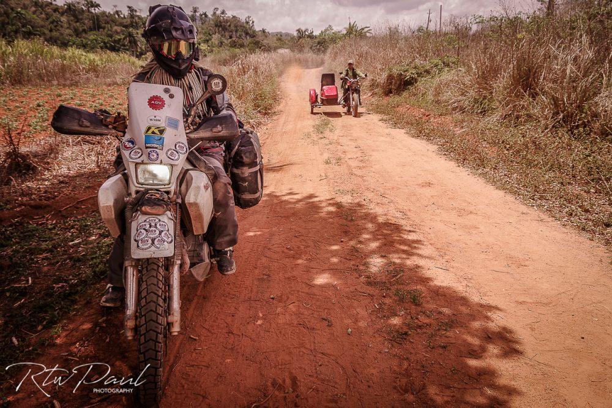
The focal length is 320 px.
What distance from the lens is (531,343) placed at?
2.29 m

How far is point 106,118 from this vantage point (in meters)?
2.07

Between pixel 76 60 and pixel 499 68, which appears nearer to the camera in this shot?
pixel 499 68

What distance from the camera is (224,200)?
2.39 meters

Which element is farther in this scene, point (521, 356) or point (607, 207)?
point (607, 207)

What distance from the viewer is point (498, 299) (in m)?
2.73

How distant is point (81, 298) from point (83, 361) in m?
0.74

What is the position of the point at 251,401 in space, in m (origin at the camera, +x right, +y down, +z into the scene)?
(-0.32, 1.16, 1.87)

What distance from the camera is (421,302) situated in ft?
8.64

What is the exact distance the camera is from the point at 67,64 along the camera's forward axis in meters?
10.4

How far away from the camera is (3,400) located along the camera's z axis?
1815mm

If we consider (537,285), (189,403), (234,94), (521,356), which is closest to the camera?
(189,403)

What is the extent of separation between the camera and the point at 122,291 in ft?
8.12

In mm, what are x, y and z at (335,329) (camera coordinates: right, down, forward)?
(222, 942, 2381)

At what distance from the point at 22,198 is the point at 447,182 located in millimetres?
6269

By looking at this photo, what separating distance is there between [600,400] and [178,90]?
3233 millimetres

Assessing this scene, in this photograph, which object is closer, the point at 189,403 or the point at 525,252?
the point at 189,403

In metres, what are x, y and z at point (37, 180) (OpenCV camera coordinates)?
(-4.06, -0.36, 4.80)

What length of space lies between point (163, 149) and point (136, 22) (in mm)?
40790

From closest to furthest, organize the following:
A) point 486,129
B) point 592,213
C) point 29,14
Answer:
point 592,213 → point 486,129 → point 29,14

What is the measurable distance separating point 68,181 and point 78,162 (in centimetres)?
79

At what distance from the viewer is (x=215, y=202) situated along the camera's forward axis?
7.83ft

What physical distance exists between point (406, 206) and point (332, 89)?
7.83m
